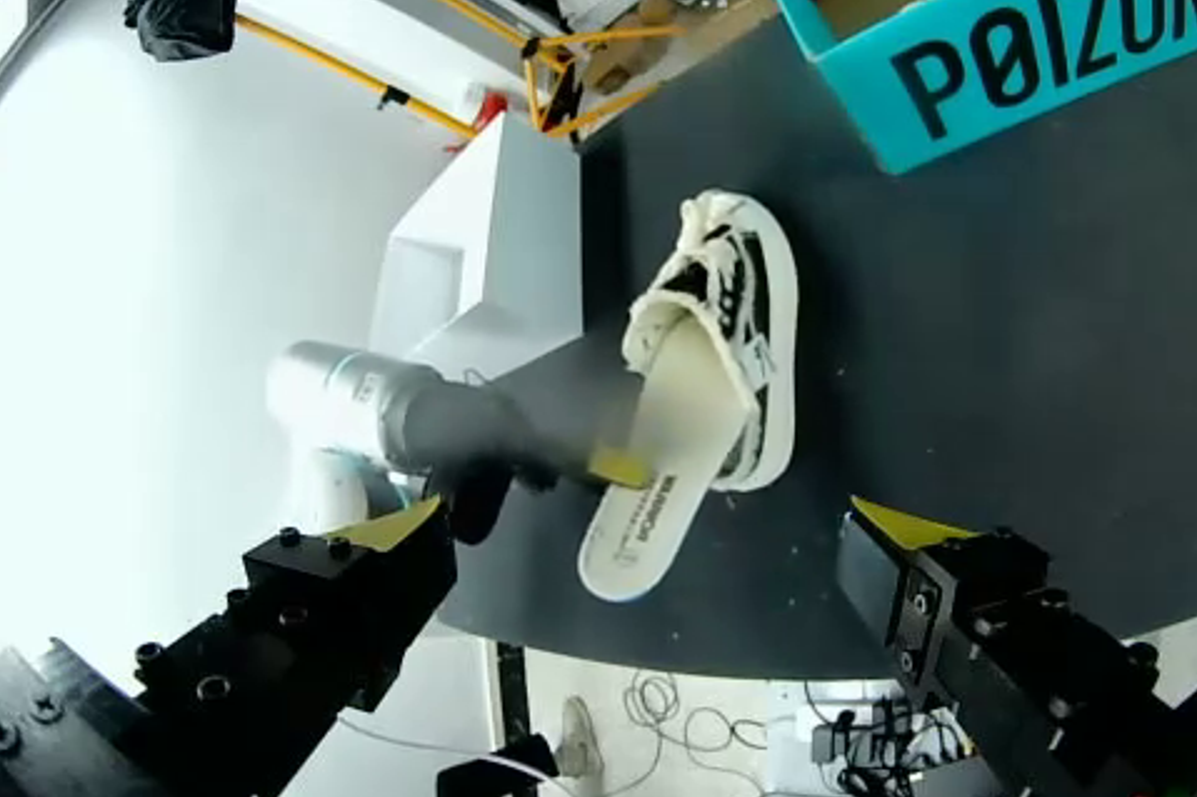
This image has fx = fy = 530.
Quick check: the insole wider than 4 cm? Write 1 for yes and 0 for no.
1
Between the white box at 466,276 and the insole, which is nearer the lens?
insole
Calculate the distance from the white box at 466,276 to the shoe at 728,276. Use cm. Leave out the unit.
63.9
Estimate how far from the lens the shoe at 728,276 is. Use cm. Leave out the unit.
39.2
